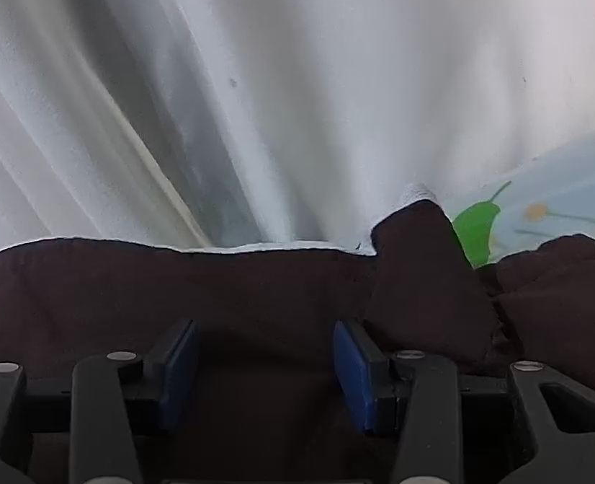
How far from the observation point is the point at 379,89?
0.343m

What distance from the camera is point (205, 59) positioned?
0.333 m

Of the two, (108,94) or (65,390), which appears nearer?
(65,390)

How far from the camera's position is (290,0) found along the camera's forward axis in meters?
0.306

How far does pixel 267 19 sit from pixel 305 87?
0.053 meters

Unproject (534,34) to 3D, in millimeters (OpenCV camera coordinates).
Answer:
(160, -134, 311)

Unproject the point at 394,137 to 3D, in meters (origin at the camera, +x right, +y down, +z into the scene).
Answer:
(0.068, -0.072, 0.364)

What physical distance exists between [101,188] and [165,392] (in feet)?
0.982

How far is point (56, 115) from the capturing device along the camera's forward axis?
1.061 feet

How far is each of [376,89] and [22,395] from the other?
0.309 metres

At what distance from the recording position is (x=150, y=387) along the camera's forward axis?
0.297 ft

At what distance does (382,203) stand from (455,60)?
12.0 cm

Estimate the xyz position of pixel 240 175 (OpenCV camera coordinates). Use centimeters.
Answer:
(-4.2, -4.9, 39.0)

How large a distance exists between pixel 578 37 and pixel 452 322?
0.951 ft

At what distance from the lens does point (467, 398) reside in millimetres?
86

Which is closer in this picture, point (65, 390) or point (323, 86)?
point (65, 390)

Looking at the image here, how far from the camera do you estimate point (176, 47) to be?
334 mm

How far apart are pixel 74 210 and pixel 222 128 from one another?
0.457ft

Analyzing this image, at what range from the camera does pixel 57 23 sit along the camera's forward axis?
11.63 inches

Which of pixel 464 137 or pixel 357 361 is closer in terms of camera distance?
pixel 357 361

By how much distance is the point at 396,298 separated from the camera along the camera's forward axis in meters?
0.125
